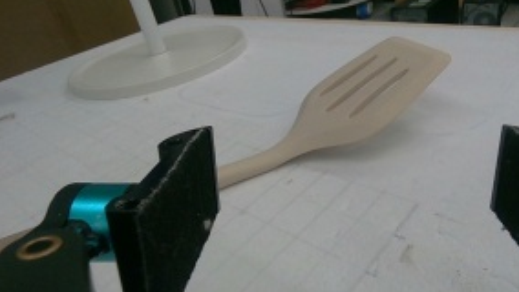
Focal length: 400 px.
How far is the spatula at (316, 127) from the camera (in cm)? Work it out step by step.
Real size ≈ 15.0 cm
Edge pixels: (230, 185), (434, 50)
Size in the image = √((434 - 230)² + (185 - 50)²) = 245 px
Distance from the camera = focal length · real size / size in the image = 400 · 15.0 / 245 = 24.5 cm
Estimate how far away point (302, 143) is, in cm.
24.1
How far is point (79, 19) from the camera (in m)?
1.642
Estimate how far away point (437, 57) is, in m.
0.241
